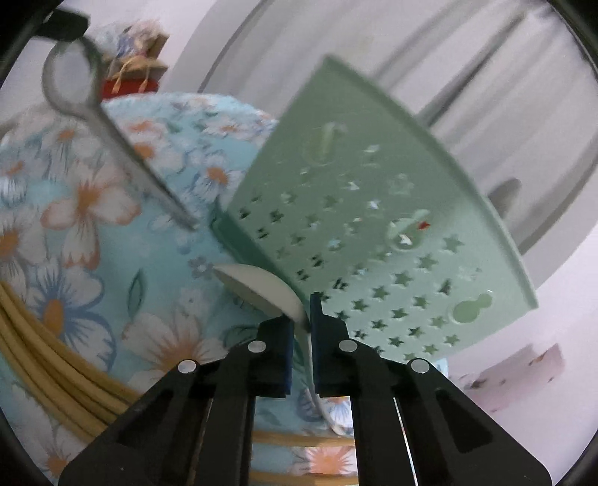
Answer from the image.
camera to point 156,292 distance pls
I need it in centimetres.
about 9.2 centimetres
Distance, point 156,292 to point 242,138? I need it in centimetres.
about 19.6 centimetres
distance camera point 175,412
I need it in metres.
about 0.042 metres
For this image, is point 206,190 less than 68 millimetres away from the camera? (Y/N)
N
